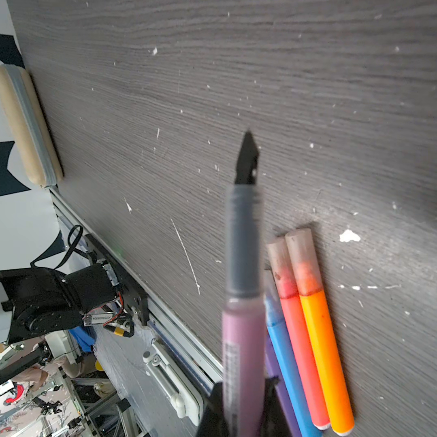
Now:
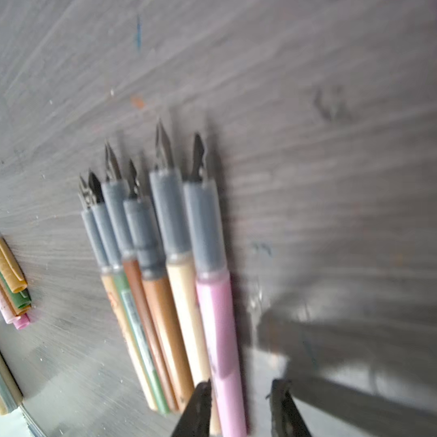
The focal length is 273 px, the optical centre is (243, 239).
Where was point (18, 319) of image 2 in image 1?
out of view
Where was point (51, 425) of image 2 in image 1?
[112, 201]
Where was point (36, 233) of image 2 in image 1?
out of view
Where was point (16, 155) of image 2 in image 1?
out of view
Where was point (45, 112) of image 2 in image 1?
out of view
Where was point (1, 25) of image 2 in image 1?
out of view
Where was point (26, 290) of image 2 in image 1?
out of view
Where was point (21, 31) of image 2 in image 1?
out of view
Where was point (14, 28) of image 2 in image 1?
out of view
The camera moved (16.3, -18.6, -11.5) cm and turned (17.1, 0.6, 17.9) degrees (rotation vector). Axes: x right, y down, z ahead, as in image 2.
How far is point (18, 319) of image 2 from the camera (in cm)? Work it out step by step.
In image 1: out of view, so can't triangulate
Depth by eye ≈ 31.0 cm
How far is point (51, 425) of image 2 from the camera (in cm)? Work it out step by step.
In image 1: (112, 201)
Lens distortion: small, but non-square pixels can throw off triangulation
Depth by eye ≈ 47.5 cm
